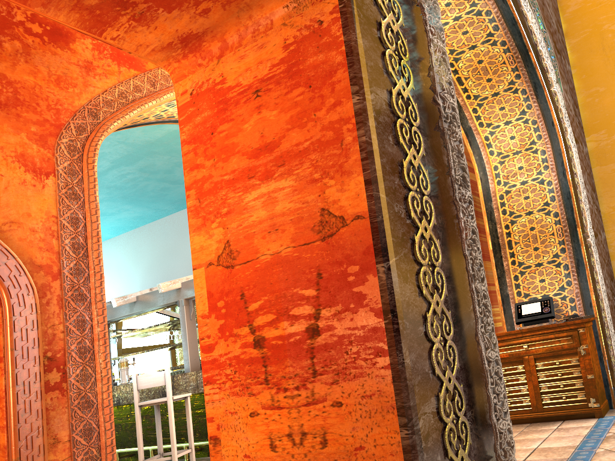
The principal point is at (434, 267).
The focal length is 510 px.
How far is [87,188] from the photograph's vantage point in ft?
13.7

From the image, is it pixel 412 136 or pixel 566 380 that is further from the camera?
pixel 566 380

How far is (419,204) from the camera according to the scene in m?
2.32

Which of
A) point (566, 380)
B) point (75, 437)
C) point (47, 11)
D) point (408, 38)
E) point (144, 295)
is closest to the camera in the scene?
point (47, 11)

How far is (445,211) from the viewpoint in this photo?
8.51 feet

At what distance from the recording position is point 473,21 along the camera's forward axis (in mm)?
5283

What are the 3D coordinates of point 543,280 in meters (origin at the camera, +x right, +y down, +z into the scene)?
(1.35, 0.15, 6.12)

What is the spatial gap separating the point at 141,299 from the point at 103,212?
8.17 ft

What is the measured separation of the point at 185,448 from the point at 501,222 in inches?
210

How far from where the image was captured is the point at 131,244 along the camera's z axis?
35.5 feet

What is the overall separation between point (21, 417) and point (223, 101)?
2745mm

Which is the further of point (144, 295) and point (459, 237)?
point (144, 295)

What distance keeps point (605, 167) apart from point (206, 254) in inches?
264

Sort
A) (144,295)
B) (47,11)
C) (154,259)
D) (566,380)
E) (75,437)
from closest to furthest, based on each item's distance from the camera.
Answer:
(47,11), (75,437), (566,380), (144,295), (154,259)

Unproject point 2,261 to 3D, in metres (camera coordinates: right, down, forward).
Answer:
(-3.00, -0.04, 3.59)

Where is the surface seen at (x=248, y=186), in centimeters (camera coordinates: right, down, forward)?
(-85, -37, 237)

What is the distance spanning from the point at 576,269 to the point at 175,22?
15.6ft

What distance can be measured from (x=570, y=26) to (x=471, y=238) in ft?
23.1

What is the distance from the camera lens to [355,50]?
2142 mm

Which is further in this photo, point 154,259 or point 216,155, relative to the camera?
point 154,259

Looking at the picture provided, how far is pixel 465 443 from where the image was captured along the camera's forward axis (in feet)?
7.46

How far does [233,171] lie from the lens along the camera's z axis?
95.3 inches

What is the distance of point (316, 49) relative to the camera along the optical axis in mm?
2222
